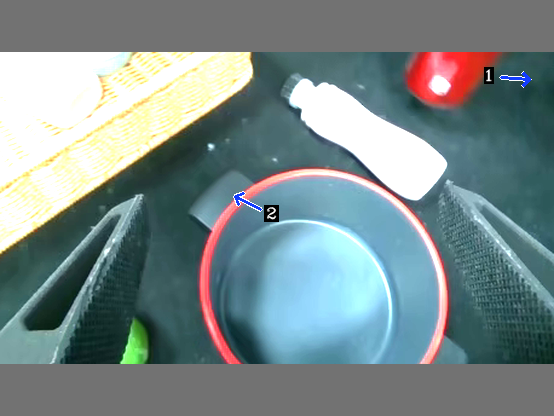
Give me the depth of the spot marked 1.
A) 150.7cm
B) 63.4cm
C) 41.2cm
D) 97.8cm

C) 41.2cm

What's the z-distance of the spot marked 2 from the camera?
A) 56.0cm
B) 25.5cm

B) 25.5cm

